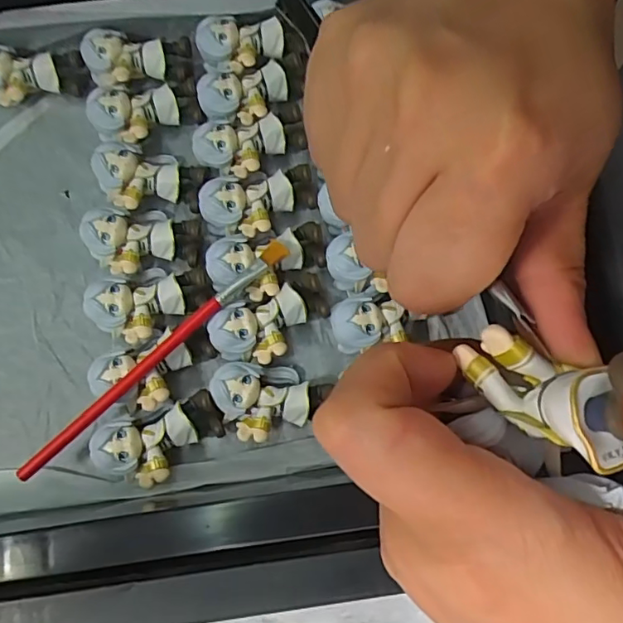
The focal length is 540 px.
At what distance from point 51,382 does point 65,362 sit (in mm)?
12

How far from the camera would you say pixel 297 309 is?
11.08 inches

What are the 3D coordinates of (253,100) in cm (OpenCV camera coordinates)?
(-3.3, -12.0, 30.8)

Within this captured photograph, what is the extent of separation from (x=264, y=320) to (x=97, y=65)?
18.2 cm

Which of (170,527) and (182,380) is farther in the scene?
(182,380)

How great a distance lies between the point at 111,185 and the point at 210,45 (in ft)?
0.33

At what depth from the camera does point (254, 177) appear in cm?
30.8

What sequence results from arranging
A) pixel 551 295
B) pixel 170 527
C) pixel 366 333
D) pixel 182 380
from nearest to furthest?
pixel 551 295 → pixel 366 333 → pixel 170 527 → pixel 182 380

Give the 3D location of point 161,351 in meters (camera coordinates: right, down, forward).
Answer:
(-0.074, 0.020, 0.268)

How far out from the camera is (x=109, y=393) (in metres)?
0.26

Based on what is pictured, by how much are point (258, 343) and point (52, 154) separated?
0.17m

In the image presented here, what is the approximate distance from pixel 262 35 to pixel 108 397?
0.745 ft

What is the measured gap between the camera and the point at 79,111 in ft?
1.06

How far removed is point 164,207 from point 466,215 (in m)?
0.23

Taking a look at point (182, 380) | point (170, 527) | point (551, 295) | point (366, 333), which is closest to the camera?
point (551, 295)

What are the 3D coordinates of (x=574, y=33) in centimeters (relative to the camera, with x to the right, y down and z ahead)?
(6.2, -6.5, 12.7)

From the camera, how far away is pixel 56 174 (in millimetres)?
318

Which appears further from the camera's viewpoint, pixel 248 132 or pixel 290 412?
pixel 248 132

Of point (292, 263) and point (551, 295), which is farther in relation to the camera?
point (292, 263)

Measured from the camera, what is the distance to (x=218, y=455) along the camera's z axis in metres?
0.28

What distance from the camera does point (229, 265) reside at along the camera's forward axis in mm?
279

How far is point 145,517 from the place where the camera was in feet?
0.83

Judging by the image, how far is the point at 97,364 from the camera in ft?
0.88
